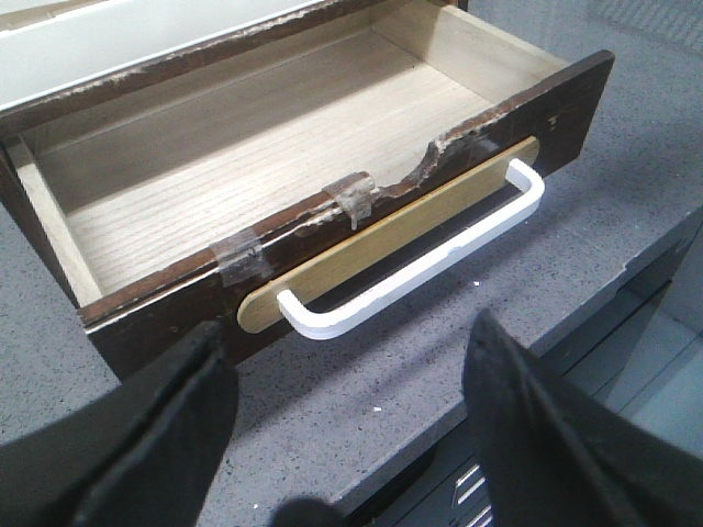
### Checking: how far is the white handle near (439, 258) from the drawer near (276, 122)?
a: 20 centimetres
b: 11 centimetres
a

### Estimate how far from the lens the drawer near (276, 122) is.
a: 84 centimetres
b: 173 centimetres
c: 41 centimetres
d: 20 centimetres
c

### Is the distance from the camera to the spot at (598, 413) smaller than the distance from the camera to the white handle near (439, 258)?
a: Yes
b: No
a

### distance camera the spot at (243, 273)
a: 15 centimetres
b: 23 centimetres
b

### Quick one: depth of the spot at (324, 264)?
a: 26 centimetres
b: 49 centimetres
a

